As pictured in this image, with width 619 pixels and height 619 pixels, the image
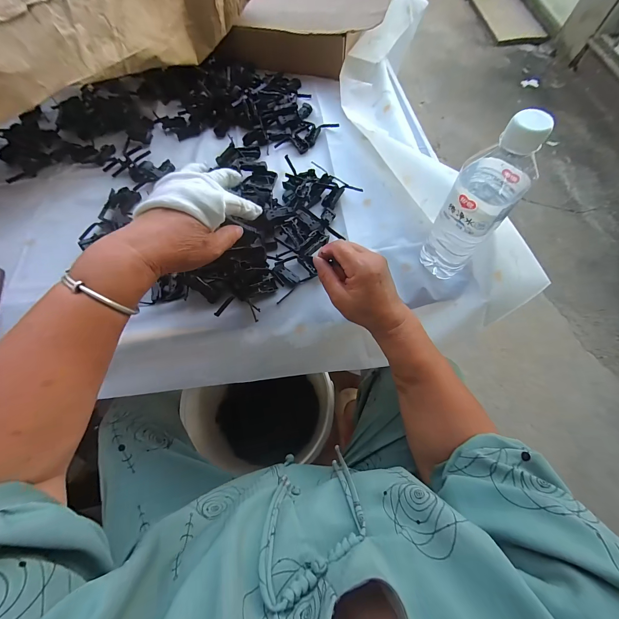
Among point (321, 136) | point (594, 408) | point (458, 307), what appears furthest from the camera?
point (594, 408)

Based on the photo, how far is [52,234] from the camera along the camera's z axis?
0.478 meters

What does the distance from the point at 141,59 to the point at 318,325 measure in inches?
22.30

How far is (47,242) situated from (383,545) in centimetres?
63.2

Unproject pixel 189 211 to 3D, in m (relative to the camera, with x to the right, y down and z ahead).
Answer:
(-0.107, -0.087, 0.248)

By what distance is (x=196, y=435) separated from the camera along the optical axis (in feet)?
1.824

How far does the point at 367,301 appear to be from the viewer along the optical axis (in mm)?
295

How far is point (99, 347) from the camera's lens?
9.08 inches

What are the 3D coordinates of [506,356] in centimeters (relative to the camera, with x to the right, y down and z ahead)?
(60.0, 14.0, 86.9)

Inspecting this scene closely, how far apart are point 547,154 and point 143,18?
5.174 ft

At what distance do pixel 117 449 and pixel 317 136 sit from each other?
0.629m

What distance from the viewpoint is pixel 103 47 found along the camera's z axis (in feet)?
1.469

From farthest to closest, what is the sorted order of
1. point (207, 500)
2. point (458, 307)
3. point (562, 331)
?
point (562, 331), point (458, 307), point (207, 500)

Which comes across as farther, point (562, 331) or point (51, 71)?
point (562, 331)

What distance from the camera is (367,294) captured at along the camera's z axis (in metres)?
0.293

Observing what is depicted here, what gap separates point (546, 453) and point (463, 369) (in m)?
0.278

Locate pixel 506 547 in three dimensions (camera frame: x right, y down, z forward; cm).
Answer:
(14.2, 17.1, 20.9)

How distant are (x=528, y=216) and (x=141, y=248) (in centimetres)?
139.9

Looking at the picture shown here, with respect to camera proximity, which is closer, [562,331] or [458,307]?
[458,307]

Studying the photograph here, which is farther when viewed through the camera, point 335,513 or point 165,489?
point 165,489

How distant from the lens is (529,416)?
0.807m

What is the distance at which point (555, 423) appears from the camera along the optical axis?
789 millimetres

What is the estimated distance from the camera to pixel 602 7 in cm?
133.4
